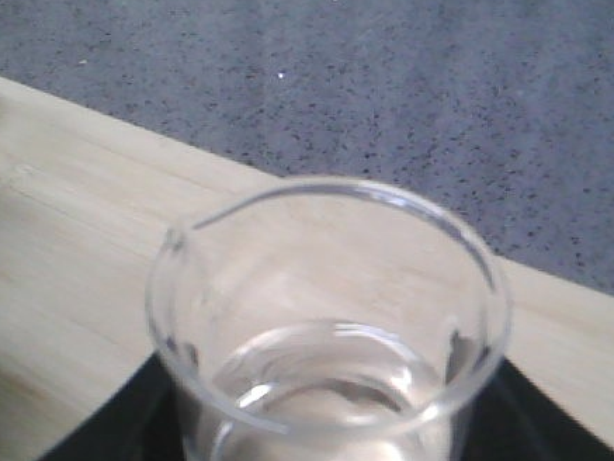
<question>Which sits in front relative to the camera, the surface at x=225, y=377 or the surface at x=44, y=418?</question>
<answer>the surface at x=225, y=377</answer>
<question>Can you estimate how far the surface at x=44, y=418 is from the surface at x=565, y=122?</question>
<answer>approx. 22.7 centimetres</answer>
<question>Depth check: which is nearer the camera, the surface at x=311, y=40 or the surface at x=580, y=239?</question>
<answer>the surface at x=580, y=239</answer>
<question>which is deeper the surface at x=28, y=114 or the surface at x=328, y=203</question>
<answer>the surface at x=28, y=114</answer>
